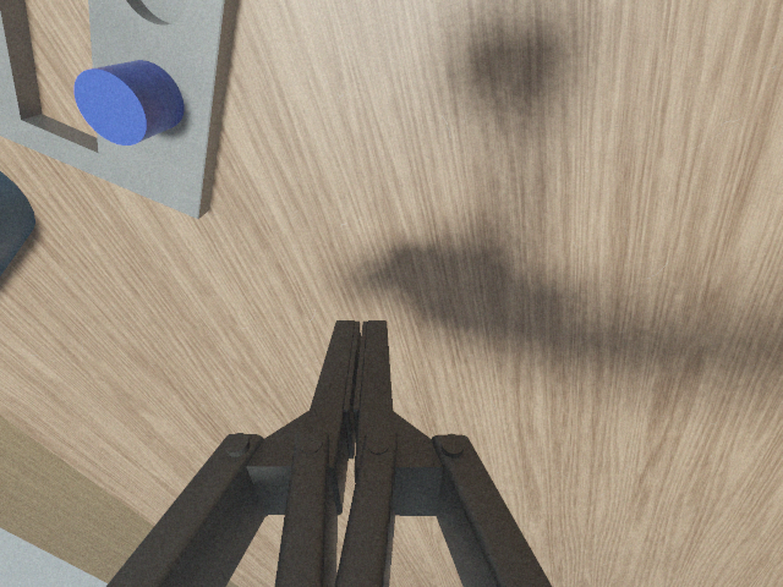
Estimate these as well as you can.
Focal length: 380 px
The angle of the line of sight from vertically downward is 38 degrees.
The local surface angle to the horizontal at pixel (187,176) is 0 degrees.
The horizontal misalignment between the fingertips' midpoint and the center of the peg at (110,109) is 4.3 inches.
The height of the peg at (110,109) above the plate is 0.9 inches.
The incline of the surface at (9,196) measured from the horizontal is 90 degrees.
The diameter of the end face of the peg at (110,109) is 0.9 inches.
